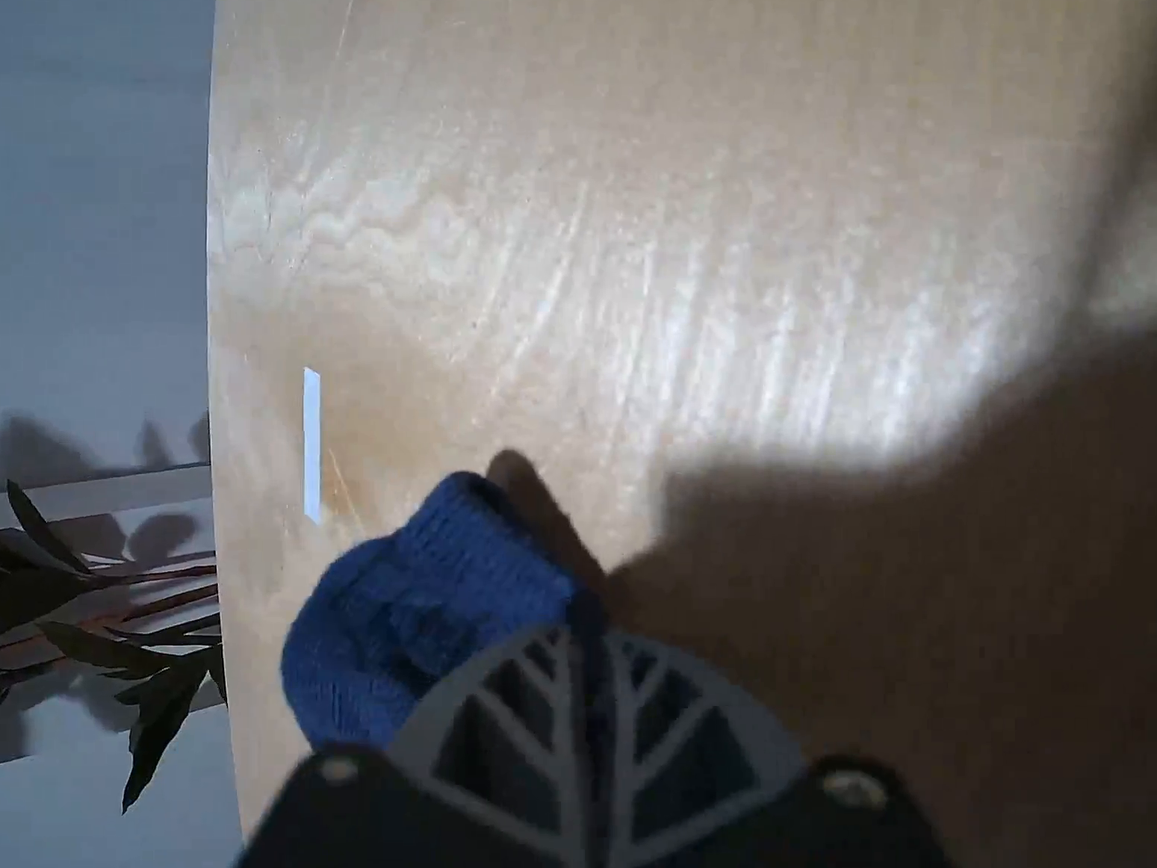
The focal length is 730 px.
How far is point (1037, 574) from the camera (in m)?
0.07
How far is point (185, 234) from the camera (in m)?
1.42
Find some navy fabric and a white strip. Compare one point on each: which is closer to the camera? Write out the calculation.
Navy fabric: pixel (412, 603), depth ≈ 12.1 cm
White strip: pixel (313, 382), depth ≈ 19.5 cm
Compare the depths: 12.1 < 19.5
Closer to the camera: navy fabric
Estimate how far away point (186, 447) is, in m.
1.55
